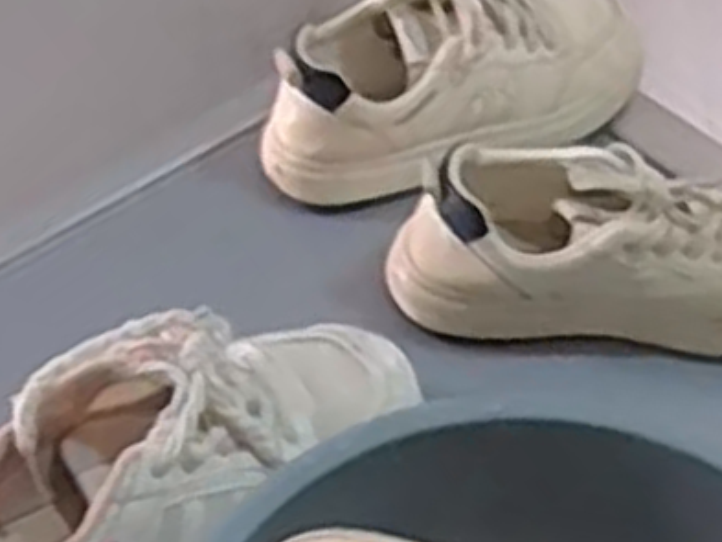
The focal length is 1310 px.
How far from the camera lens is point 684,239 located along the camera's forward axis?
2.189 ft

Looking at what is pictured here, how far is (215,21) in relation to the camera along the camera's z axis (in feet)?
5.840

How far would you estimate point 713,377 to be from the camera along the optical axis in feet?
2.351

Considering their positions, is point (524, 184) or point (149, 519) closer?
point (149, 519)

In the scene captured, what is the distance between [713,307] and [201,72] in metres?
1.243

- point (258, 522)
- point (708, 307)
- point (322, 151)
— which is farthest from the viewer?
point (322, 151)

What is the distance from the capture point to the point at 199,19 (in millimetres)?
1809

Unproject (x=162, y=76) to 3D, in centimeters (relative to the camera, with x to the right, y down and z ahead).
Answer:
(-28.2, -27.5, 188.0)

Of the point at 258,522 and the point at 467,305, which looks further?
the point at 467,305

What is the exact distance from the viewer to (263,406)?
605mm

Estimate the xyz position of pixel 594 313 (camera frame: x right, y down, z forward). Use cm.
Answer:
(12.2, 2.2, 69.1)

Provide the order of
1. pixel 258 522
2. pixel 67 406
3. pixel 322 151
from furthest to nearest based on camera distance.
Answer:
pixel 322 151 → pixel 67 406 → pixel 258 522

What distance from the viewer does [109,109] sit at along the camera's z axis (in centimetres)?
187.2

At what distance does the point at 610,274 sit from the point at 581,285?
0.64 inches

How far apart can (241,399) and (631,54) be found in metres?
0.375

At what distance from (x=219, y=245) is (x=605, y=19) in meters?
0.275

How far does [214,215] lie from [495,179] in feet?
0.593

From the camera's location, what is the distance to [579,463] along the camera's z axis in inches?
21.38

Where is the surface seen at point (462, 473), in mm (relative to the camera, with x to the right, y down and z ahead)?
(42, 83, 537)

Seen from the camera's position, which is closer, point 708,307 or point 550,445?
point 550,445

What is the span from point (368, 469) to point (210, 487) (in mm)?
81

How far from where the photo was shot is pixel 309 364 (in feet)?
2.065

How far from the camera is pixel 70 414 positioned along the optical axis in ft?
1.924
